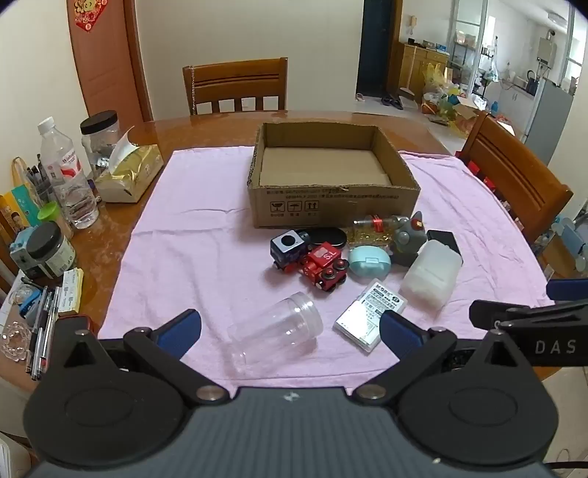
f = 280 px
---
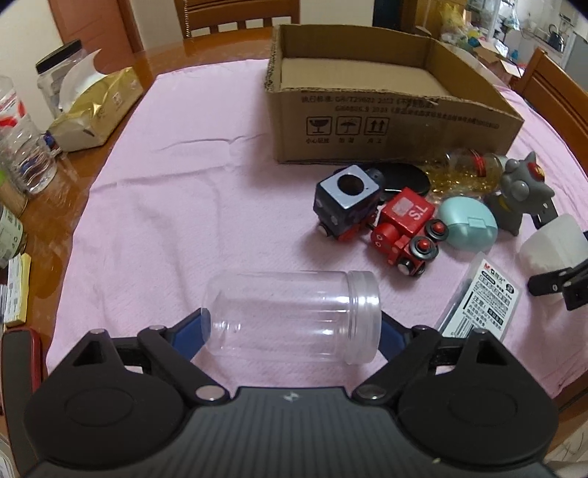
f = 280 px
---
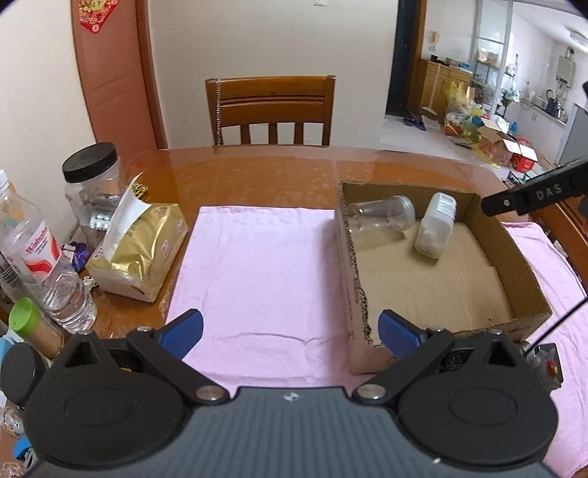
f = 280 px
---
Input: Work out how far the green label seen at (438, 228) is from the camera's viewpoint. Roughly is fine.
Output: approx. 32 cm
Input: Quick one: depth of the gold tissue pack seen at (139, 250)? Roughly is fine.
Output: approx. 29 cm
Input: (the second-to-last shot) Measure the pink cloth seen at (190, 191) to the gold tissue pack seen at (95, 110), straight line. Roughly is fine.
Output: approx. 20 cm
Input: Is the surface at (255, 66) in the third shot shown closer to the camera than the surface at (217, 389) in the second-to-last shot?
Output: no
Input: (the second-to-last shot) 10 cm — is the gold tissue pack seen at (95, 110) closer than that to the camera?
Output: no
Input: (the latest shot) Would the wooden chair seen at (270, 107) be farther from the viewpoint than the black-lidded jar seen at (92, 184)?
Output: yes
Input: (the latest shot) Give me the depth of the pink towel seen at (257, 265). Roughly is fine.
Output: approx. 35 cm
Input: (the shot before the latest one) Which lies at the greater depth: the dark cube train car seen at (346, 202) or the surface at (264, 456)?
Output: the dark cube train car seen at (346, 202)
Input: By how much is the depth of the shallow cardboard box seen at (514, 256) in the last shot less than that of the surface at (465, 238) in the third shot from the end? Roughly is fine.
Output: 12 cm
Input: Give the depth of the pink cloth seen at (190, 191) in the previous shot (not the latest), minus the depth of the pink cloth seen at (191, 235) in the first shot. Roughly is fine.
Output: -17 cm
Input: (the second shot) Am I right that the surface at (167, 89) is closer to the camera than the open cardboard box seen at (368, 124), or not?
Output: no
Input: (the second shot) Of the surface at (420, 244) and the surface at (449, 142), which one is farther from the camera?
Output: the surface at (449, 142)
